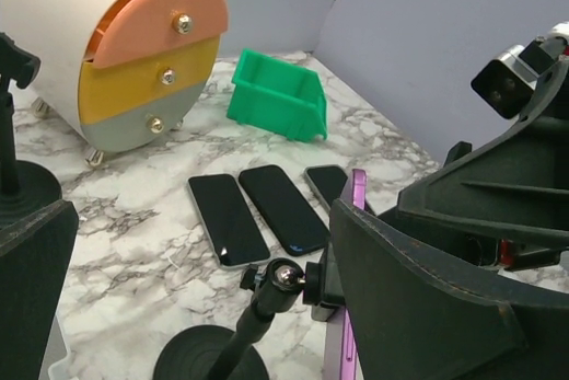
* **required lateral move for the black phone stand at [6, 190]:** Left.
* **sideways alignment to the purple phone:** 66 millimeters to the right.
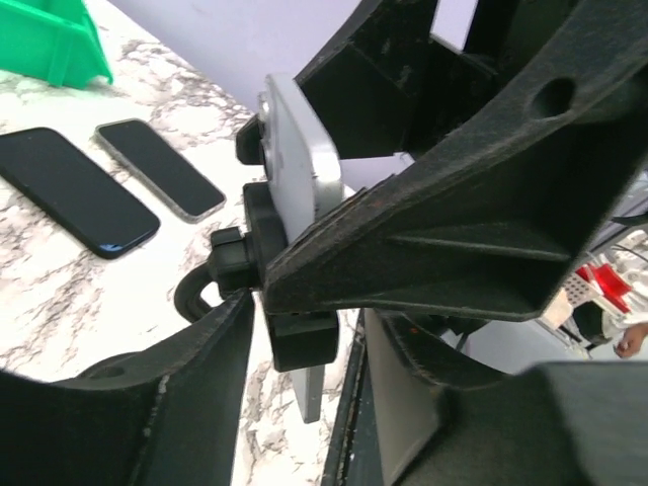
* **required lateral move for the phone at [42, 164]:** Left.
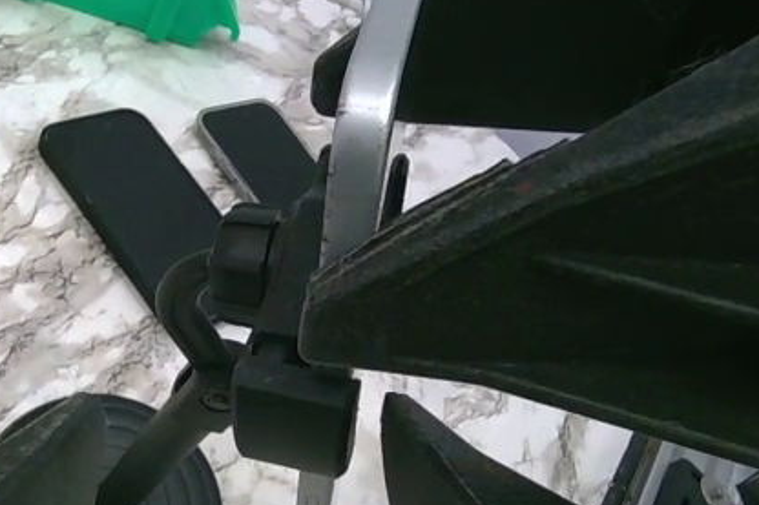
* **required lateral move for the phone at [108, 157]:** Left.
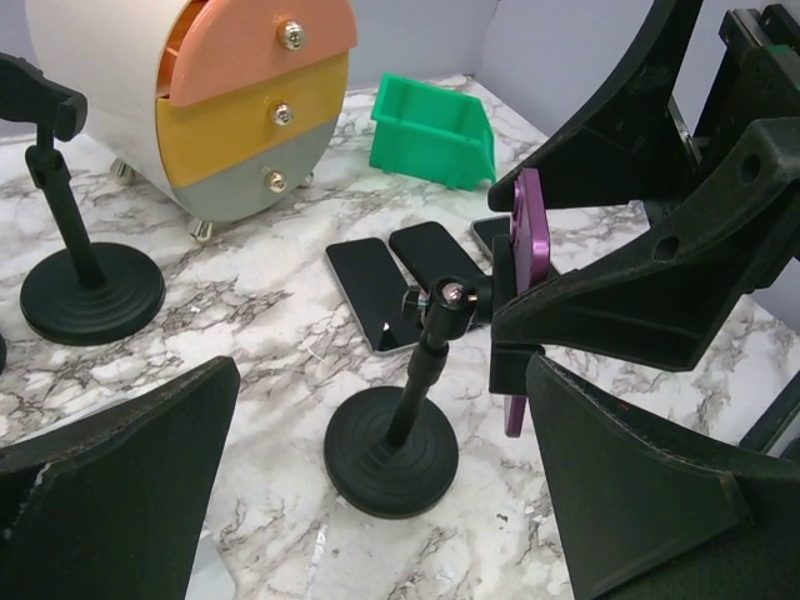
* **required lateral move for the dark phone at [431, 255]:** Right.
